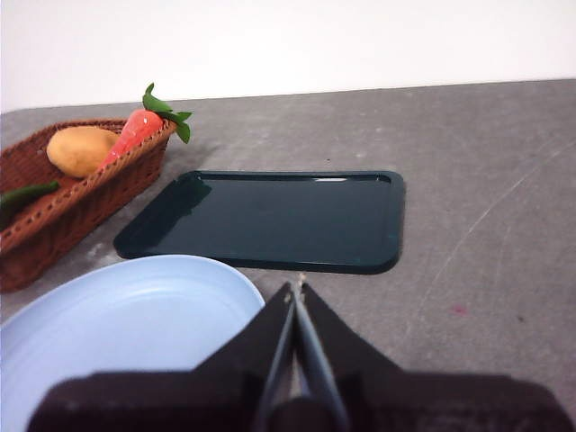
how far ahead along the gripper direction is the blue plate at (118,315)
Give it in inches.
5.9 inches
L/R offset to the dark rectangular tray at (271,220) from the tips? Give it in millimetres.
22 millimetres to the left
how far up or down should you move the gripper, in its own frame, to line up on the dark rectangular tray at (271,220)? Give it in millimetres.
75 millimetres down
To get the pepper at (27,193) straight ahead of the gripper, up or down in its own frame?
down
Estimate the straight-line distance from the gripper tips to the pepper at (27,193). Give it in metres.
0.448 metres
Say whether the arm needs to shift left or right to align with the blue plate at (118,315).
left
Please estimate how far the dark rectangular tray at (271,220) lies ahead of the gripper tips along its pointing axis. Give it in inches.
9.8 inches
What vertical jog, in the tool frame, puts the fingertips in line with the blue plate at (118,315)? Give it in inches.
4.5 inches down
